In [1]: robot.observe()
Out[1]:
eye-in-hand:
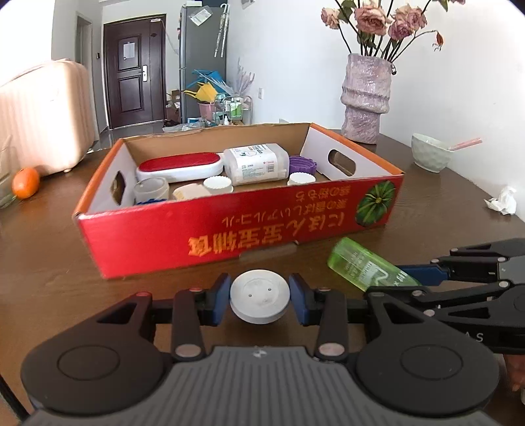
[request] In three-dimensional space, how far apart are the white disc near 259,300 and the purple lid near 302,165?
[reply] ~26.8 cm
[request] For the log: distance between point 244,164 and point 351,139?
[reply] About 41.3 cm, straight-line.
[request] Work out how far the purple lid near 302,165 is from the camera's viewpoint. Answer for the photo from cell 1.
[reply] Its depth is about 36.4 cm.
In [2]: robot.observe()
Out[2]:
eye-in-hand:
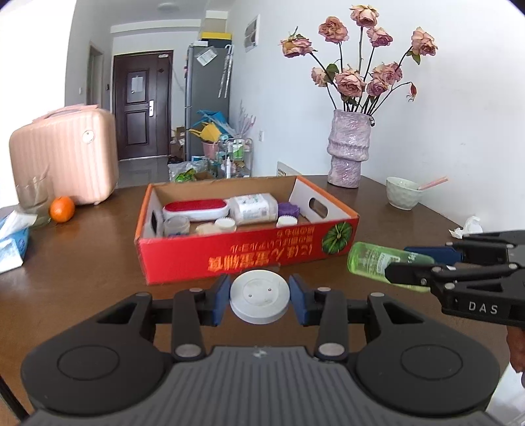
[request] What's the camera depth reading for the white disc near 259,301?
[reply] Its depth is about 13.6 cm.
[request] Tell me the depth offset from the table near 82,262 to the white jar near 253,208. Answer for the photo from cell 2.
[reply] It's 13.3 cm deeper.
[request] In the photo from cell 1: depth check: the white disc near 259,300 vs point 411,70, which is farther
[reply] Point 411,70 is the more distant one.
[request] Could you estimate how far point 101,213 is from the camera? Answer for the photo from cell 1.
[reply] I'd estimate 14.9 cm.
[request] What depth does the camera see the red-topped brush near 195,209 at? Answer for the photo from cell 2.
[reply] The camera is 45.0 cm from the red-topped brush near 195,209.
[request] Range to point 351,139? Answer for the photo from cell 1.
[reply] It's about 60.0 cm away.
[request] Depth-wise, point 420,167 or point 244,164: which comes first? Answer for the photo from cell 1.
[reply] The closer one is point 244,164.
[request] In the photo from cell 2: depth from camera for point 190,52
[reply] Roughly 239.2 cm.
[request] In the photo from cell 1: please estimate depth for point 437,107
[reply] It's roughly 51.6 cm from the lens.
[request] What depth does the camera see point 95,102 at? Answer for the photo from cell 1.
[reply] 288.7 cm.
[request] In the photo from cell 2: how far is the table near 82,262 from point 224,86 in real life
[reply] About 298.5 cm, straight-line.
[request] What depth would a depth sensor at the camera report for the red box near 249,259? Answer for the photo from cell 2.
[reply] The camera is 32.7 cm from the red box near 249,259.
